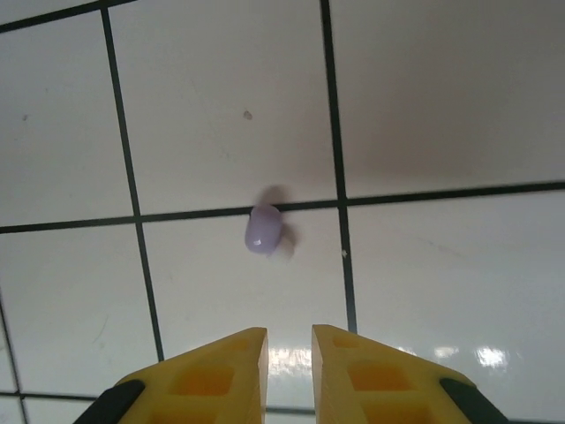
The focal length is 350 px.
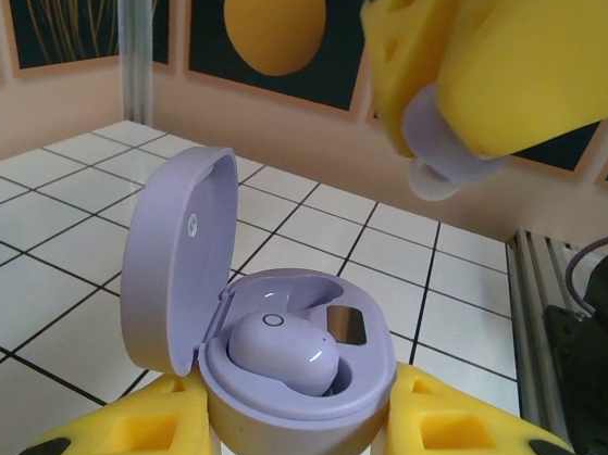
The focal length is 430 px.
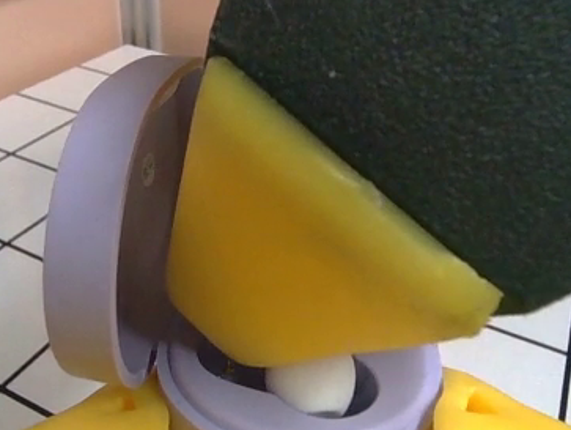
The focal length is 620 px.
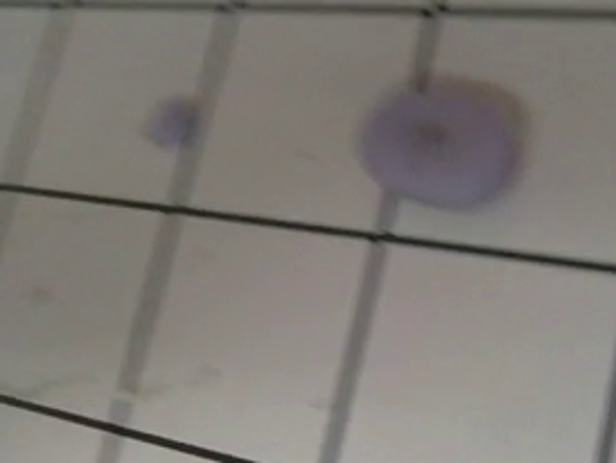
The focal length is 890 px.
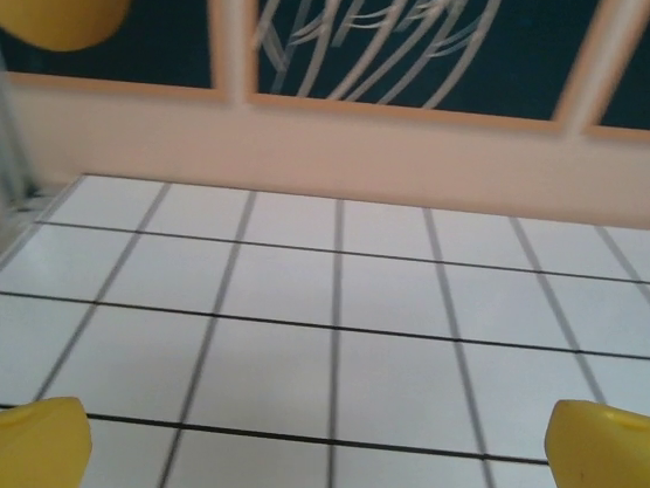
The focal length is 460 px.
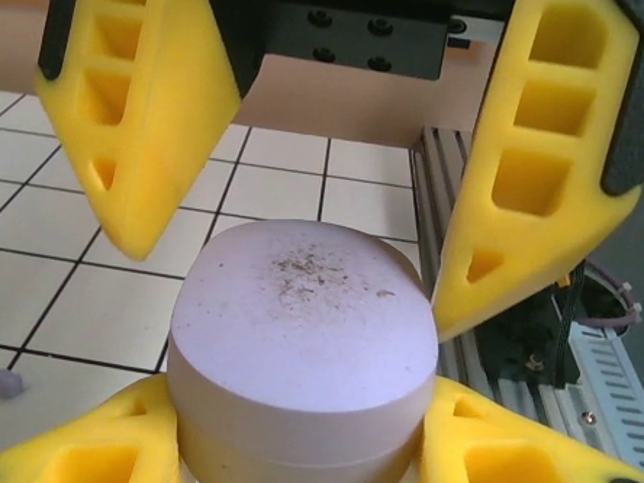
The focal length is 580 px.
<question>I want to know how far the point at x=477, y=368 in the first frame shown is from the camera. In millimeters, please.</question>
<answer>147 millimeters.</answer>
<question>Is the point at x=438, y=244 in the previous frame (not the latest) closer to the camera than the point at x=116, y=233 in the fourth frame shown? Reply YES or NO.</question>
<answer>NO.</answer>
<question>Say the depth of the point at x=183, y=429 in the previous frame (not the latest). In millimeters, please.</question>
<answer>295 millimeters.</answer>
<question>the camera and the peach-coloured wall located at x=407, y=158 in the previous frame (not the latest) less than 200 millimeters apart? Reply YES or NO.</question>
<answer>NO.</answer>
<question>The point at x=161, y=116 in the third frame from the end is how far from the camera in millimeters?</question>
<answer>422 millimeters.</answer>
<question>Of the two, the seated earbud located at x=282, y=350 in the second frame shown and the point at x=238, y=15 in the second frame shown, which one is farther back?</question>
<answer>The point at x=238, y=15 in the second frame shown.</answer>
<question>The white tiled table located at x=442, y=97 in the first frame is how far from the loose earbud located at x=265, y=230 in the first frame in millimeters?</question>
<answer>87 millimeters.</answer>
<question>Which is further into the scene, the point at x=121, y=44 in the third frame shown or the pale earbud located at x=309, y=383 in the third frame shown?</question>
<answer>The point at x=121, y=44 in the third frame shown.</answer>
